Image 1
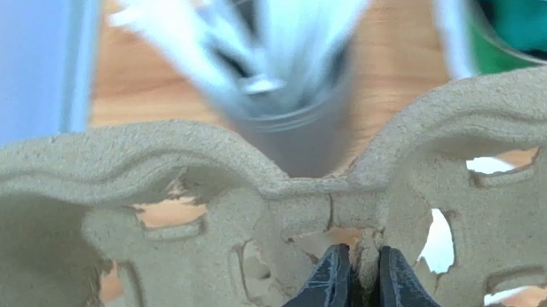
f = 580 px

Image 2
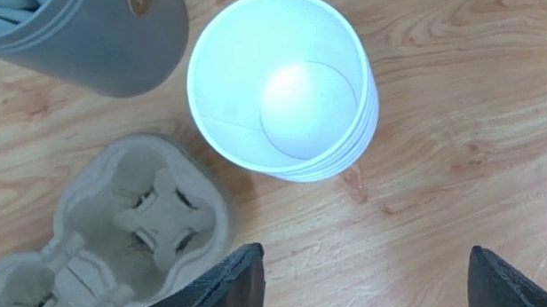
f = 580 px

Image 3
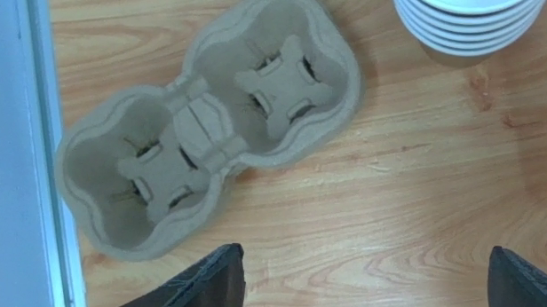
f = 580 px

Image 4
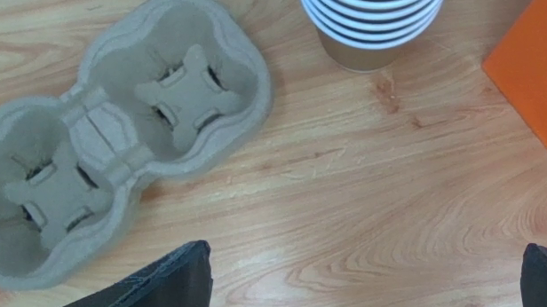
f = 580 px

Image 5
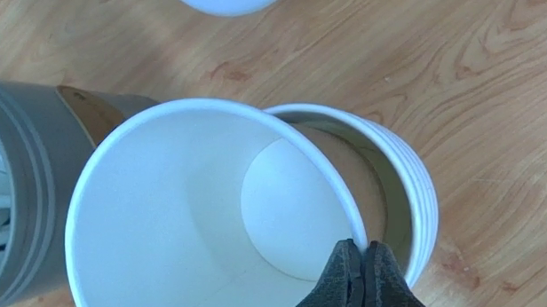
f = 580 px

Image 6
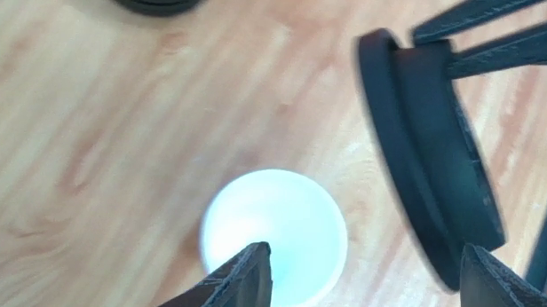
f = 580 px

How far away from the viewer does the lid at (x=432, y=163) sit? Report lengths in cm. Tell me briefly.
About 14.8 cm.

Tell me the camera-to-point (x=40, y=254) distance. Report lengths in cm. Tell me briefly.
41.2 cm.

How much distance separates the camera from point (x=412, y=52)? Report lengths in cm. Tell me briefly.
Approximately 16.3 cm.

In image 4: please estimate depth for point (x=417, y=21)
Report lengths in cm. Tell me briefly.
Approximately 31.8 cm.

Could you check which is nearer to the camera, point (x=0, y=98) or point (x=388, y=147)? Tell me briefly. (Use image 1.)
The closer one is point (x=388, y=147).

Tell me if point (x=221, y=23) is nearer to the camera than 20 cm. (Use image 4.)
Nope

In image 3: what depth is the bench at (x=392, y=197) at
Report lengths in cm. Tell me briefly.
41.3 cm.

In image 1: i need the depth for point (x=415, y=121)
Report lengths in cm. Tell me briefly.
13.1 cm or so.

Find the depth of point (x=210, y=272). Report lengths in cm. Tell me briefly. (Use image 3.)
The camera is 12.1 cm from point (x=210, y=272).

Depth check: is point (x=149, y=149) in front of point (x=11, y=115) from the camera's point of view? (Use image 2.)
Yep

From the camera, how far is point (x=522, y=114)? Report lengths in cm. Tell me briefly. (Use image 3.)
Estimated at 39.3 cm.

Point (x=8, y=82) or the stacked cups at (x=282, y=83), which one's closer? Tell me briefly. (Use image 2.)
The stacked cups at (x=282, y=83) sits closer.

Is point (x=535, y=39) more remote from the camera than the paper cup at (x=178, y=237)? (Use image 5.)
Yep

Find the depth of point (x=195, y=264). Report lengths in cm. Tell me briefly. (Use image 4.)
Roughly 13.9 cm from the viewpoint.

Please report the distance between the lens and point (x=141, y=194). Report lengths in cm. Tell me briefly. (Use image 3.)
About 44.3 cm.

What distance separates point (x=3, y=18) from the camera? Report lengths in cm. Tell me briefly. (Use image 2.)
That's 37.4 cm.

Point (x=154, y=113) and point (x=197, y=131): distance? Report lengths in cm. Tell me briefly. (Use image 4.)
It's about 3.1 cm.

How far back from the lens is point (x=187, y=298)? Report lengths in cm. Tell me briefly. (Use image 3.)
The depth is 10.5 cm.

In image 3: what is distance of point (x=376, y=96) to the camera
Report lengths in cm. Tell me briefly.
Point (x=376, y=96) sits about 42.3 cm away.

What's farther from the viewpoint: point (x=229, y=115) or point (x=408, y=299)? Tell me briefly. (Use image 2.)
Point (x=408, y=299) is more distant.

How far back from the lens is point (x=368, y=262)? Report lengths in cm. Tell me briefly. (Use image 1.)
Estimated at 13.7 cm.

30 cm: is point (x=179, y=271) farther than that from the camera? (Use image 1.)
Nope

